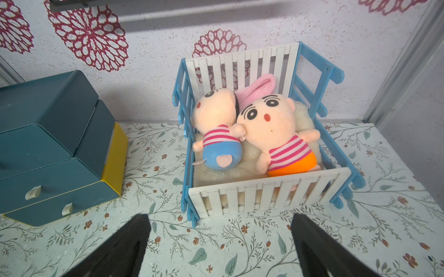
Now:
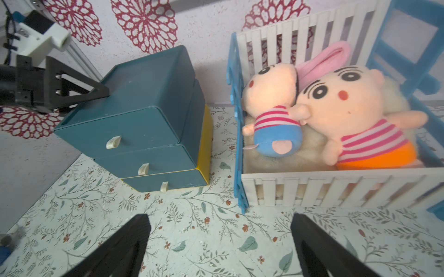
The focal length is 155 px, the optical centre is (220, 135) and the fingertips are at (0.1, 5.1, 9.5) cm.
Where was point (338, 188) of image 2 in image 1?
[268, 192]
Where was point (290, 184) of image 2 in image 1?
[231, 193]
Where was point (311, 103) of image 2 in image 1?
[246, 123]
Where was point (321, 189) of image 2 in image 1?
[255, 194]
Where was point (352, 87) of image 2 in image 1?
[273, 111]
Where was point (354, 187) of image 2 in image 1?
[279, 190]
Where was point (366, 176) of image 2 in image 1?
[285, 180]
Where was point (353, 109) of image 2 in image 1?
[274, 128]
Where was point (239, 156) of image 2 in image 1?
[187, 171]
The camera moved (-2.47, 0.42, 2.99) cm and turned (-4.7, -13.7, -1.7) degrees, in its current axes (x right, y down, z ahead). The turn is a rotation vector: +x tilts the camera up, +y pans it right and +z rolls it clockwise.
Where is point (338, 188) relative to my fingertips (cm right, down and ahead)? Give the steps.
Same point in image 1: (268, 192)
Lens distortion: small
With the camera's turn undone = (268, 192) rotated by (4.7, 13.7, 1.7) degrees = (309, 185)
Shift in x = 309 − 338 = -29 px
Pixels from centre = 309 − 220 = 89 px
Depth = (focal length × move right − pixels from centre × move ahead) / shift = (155 × (-2.47) − 89 × 2.99) / (-29) = (-382.85 − 266.11) / (-29) = -648.96 / (-29) = 22.4 cm
Right of the camera ≈ 17.1 cm
Down from the camera ≈ 7.1 cm
From the fingertips = (right, down, depth) − fingertips = (17.1, 7.1, 22.4) − (0.1, 5.1, 9.5) = (17.0, 2.0, 12.9) cm
Between the fingers? no
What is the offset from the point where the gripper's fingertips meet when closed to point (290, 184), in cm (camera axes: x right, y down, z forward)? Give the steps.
Same point in image 1: (231, 193)
Lens distortion: small
With the camera's turn undone = (231, 193) rotated by (4.7, 13.7, 1.7) degrees = (267, 182)
Shift in x = 267 − 290 = -23 px
Pixels from centre = 267 − 220 = 47 px
Depth = (focal length × move right − pixels from centre × move ahead) / shift = (155 × (-2.47) − 47 × 2.99) / (-23) = (-382.85 − 140.53) / (-23) = -523.38 / (-23) = 22.8 cm
Right of the camera ≈ 10.3 cm
Down from the camera ≈ 6.7 cm
From the fingertips = (right, down, depth) − fingertips = (10.3, 6.7, 22.8) − (0.1, 5.1, 9.5) = (10.2, 1.6, 13.3) cm
Between the fingers? no
